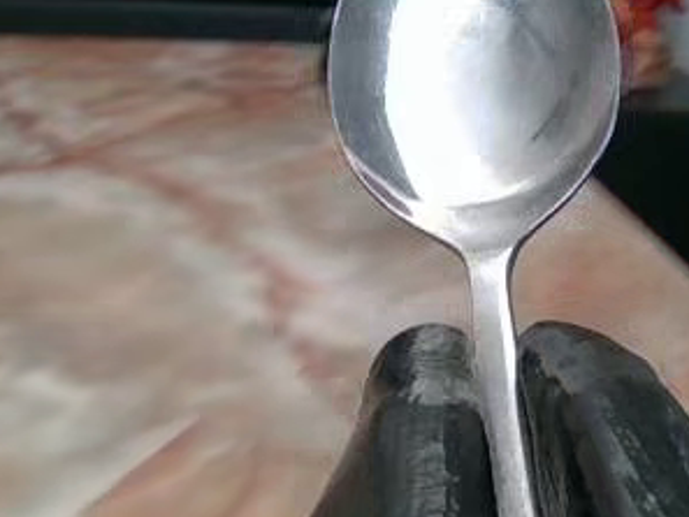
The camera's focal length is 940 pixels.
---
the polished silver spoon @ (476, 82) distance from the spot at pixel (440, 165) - 0.5 inches
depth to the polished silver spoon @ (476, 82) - 5.1 inches
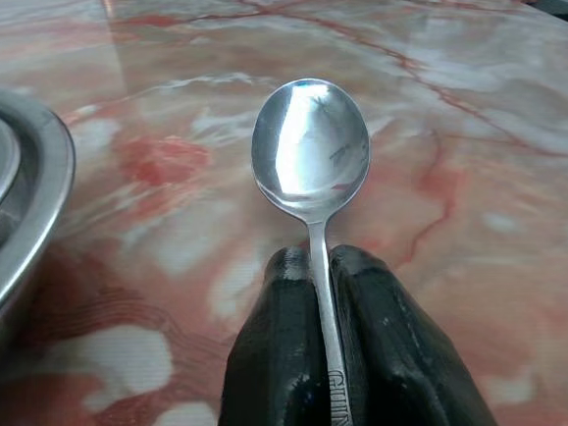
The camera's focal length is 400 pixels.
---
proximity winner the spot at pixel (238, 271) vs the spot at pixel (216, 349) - the spot at pixel (216, 349)
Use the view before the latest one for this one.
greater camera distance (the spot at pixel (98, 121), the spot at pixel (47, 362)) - the spot at pixel (98, 121)
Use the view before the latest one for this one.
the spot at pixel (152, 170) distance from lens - 21.0 inches
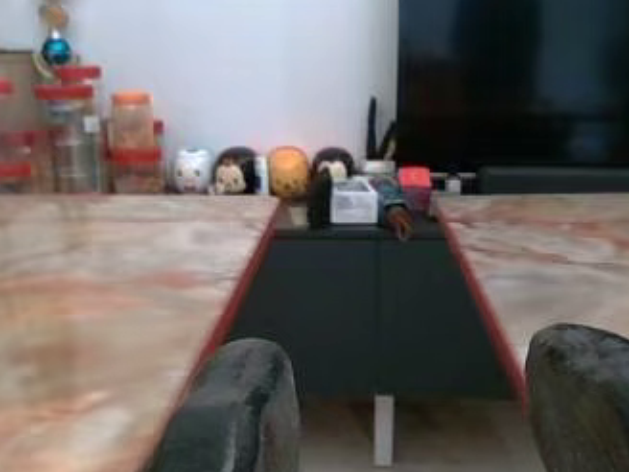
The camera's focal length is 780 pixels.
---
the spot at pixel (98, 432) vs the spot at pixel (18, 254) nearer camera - the spot at pixel (98, 432)
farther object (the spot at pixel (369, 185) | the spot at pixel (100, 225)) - the spot at pixel (369, 185)
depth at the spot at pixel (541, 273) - 26.4 inches
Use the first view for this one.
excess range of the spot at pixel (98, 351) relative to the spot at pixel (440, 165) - 8.8 inches
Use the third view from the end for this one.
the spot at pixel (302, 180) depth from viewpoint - 20.9 inches
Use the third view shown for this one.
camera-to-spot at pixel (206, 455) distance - 2.7 inches
